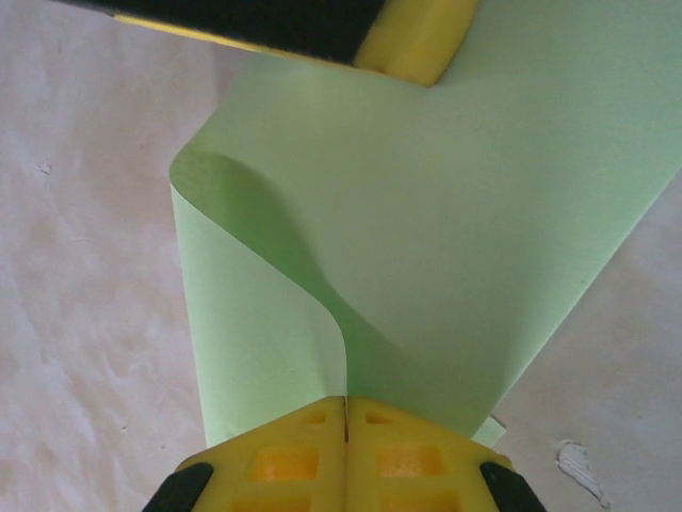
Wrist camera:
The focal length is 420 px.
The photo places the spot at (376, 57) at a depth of 0.059 metres.
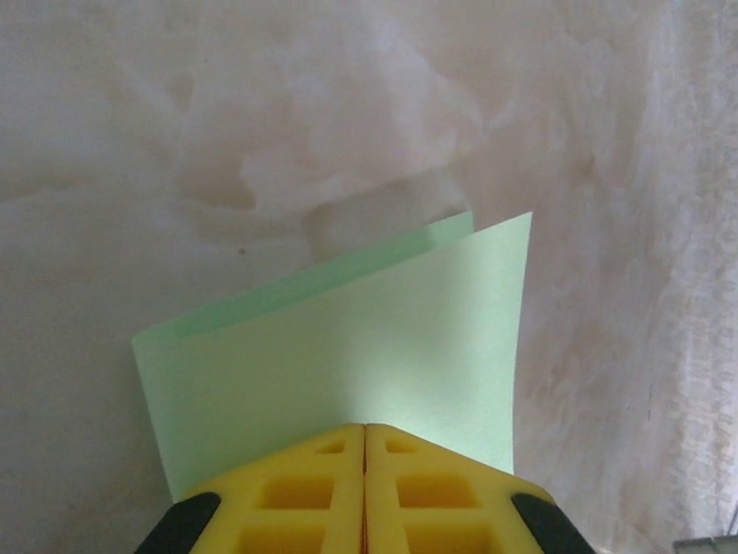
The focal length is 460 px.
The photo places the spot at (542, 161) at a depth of 0.157 metres.
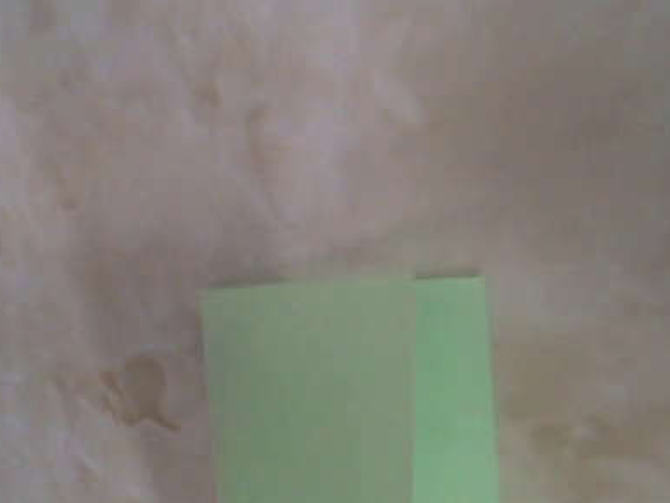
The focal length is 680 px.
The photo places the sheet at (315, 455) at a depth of 0.190 metres.
